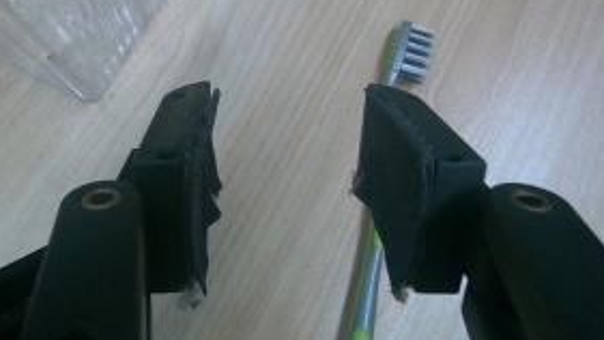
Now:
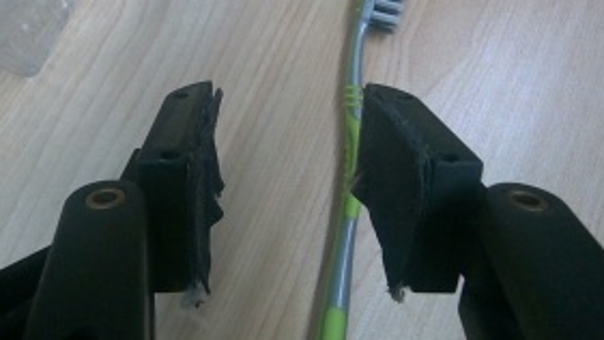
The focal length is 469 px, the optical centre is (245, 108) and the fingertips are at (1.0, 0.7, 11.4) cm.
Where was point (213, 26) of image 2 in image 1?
[259, 69]
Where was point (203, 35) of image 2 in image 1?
[249, 76]
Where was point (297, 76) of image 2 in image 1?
[332, 117]
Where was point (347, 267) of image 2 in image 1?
[372, 294]
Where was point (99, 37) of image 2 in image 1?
[157, 72]
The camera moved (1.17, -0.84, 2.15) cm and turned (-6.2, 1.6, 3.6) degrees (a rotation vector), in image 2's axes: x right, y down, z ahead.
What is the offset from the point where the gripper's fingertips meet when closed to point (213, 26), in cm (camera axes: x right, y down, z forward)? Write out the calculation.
In image 1: (259, 69)
Lens distortion: small
Corrected for the turn = (259, 69) rotated by (6.2, -1.6, -3.6) degrees = (242, 17)
Disparity in x = 242 - 213 = 29 px
Pixels from centre = 242 - 245 = -3 px
Depth = (focal length * move right - pixels from centre * move ahead) / disparity = (469 * 1.17 - (-3) * 2.15) / 29 = (548.73 - (-6.45)) / 29 = 555.18 / 29 = 19.1 cm
Right of the camera = (x - centre x) * depth / focal length = (213 - 245) * 19.1 / 469 = -1.3 cm
Down from the camera = (y - centre y) * depth / focal length = (26 - 108) * 19.1 / 469 = -3.3 cm
From the fingertips = (right, down, depth) - fingertips = (-1.3, -3.3, 19.1) - (1.0, 0.7, 11.4) = (-2.3, -4.0, 7.7) cm
Between the fingers? no
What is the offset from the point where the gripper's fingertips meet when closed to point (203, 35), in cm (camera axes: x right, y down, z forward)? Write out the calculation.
In image 1: (249, 76)
Lens distortion: small
Corrected for the turn = (249, 76) rotated by (6.2, -1.6, -3.6) degrees = (232, 25)
Disparity in x = 232 - 203 = 29 px
Pixels from centre = 232 - 245 = -13 px
Depth = (focal length * move right - pixels from centre * move ahead) / disparity = (469 * 1.17 - (-13) * 2.15) / 29 = (548.73 - (-27.95)) / 29 = 576.68 / 29 = 19.9 cm
Right of the camera = (x - centre x) * depth / focal length = (203 - 245) * 19.9 / 469 = -1.8 cm
Down from the camera = (y - centre y) * depth / focal length = (35 - 108) * 19.9 / 469 = -3.1 cm
From the fingertips = (right, down, depth) - fingertips = (-1.8, -3.1, 19.9) - (1.0, 0.7, 11.4) = (-2.8, -3.8, 8.5) cm
Between the fingers? no
